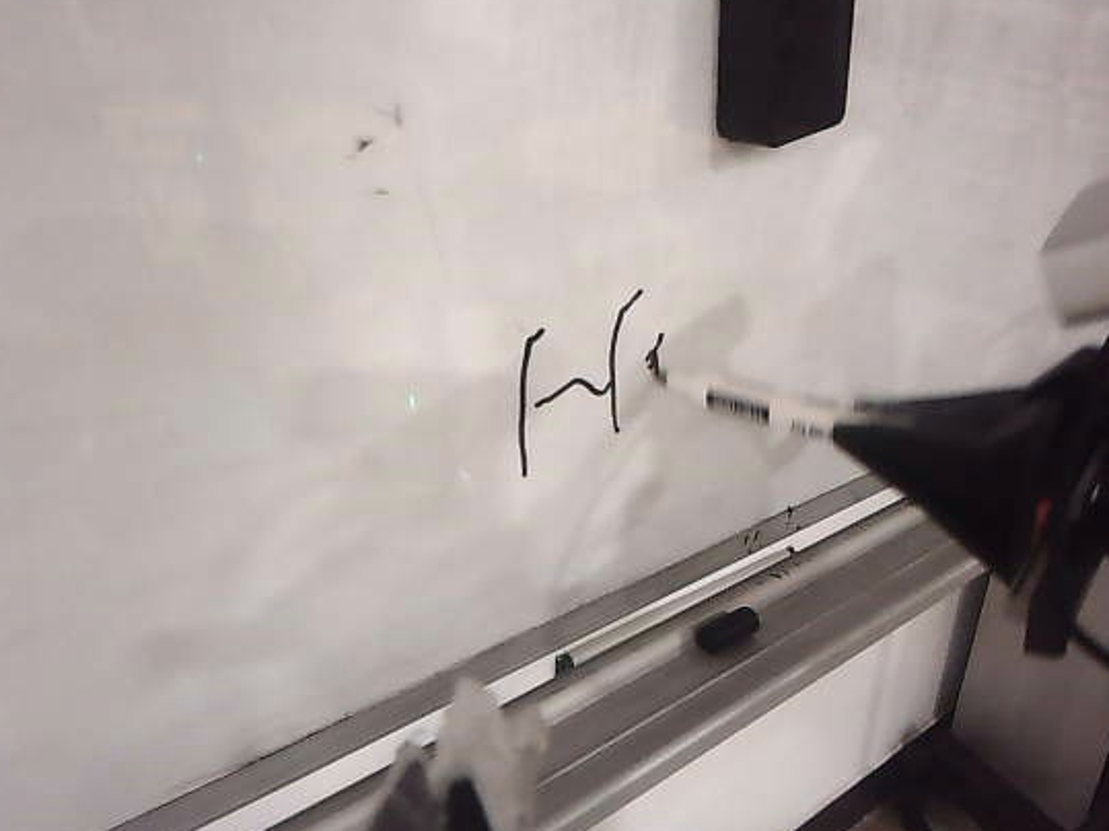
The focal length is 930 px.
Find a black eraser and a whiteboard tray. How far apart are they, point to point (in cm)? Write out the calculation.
Black eraser: at (786, 25), depth ≈ 34.7 cm
Whiteboard tray: at (815, 613), depth ≈ 50.5 cm
Offset across the image ≈ 25.9 cm
Depth offset = 50.5 - 34.7 = 15.8 cm
Total distance = √(offset across the image² + depth offset²) = √(25.9² + 15.8²) = 30.3 cm
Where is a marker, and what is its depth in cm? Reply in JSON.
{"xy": [754, 410], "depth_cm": 38.8}
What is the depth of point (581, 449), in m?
0.405
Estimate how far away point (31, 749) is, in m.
0.298
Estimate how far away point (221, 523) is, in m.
0.309
